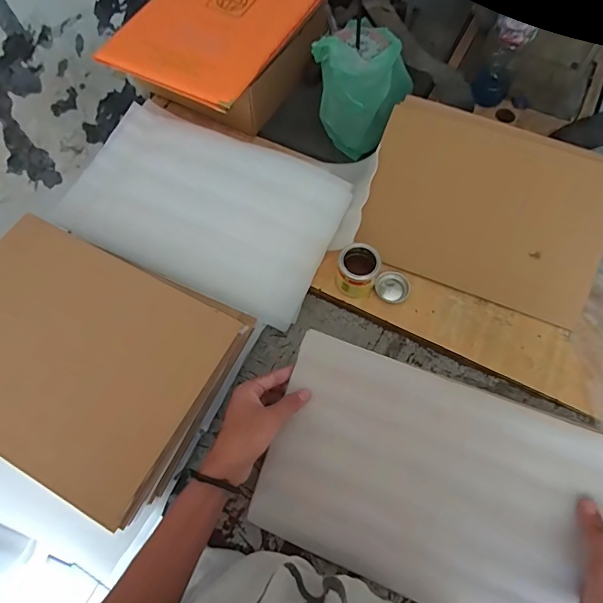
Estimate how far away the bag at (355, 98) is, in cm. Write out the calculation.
Edges: (354, 20), (354, 161)
True size ~ 22.1 cm
Size in the image = 161 - 20 = 141 px
Focal length ~ 430 px
Distance from the camera = focal length * true size / size in the image = 430 * 22.1 / 141 = 67.4 cm
